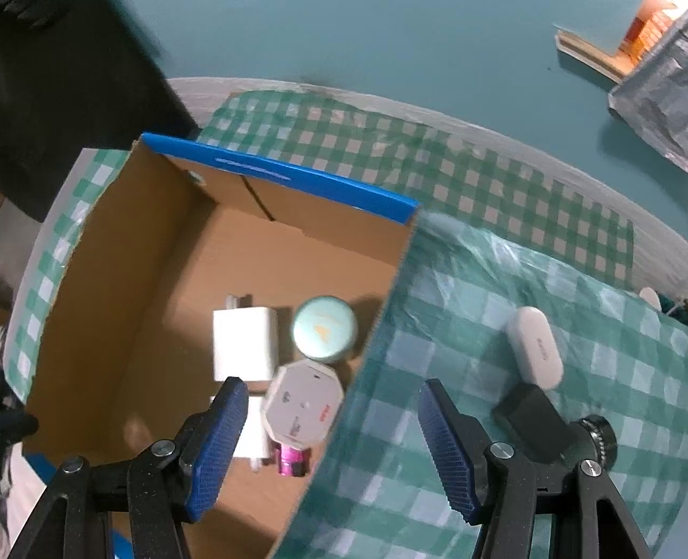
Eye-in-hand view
Which has the larger depth value, the spot at [362, 126] or the spot at [371, 325]?
A: the spot at [362, 126]
B: the spot at [371, 325]
A: the spot at [362, 126]

How far back from the lens is the spot at [502, 286]?
A: 27 centimetres
B: 17 centimetres
A: 27 centimetres

which of the spot at [433, 112] and the spot at [541, 374] does the camera see from farther away
A: the spot at [433, 112]
B: the spot at [541, 374]
A: the spot at [433, 112]

So how far away from us is the spot at [163, 105] in this picture?
A: 52 centimetres
B: 85 centimetres
B: 85 centimetres

Checking: how far is the spot at [488, 82] from my camera right now?
A: 52 centimetres
B: 326 centimetres
C: 96 centimetres
D: 177 centimetres
A: 52 centimetres

Using depth, how far is the spot at [433, 112] from the spot at [488, 82]?
A: 17 centimetres
B: 34 centimetres
A: 17 centimetres

